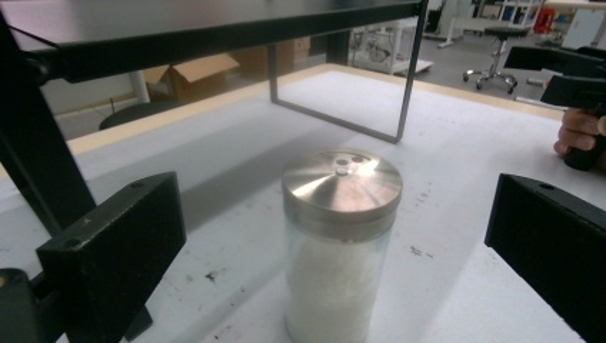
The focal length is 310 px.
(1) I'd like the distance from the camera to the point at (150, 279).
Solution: 7.5 centimetres.
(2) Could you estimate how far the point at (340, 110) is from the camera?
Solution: 45.6 centimetres.
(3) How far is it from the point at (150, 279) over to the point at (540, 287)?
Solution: 9.5 centimetres.
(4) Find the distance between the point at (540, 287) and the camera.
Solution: 7.5 centimetres.
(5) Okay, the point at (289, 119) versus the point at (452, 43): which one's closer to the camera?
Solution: The point at (289, 119).
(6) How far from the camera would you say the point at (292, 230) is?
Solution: 12.6 centimetres.
